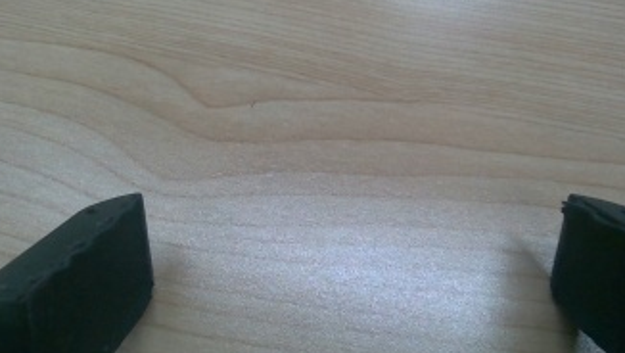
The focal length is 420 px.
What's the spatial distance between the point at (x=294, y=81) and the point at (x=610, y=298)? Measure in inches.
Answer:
3.7 inches
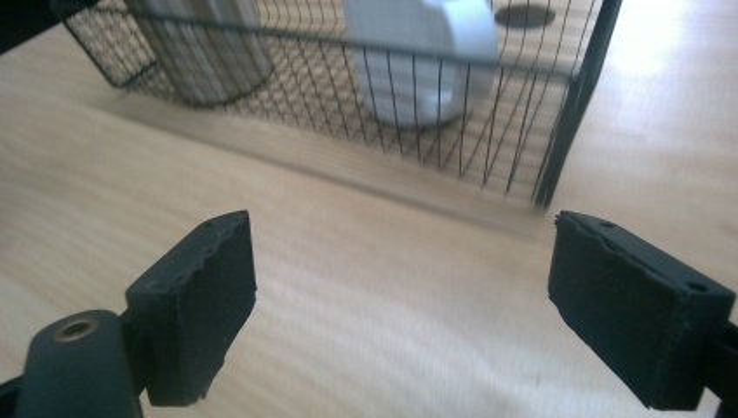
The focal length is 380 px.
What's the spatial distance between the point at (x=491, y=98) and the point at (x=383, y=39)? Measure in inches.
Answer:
3.8 inches
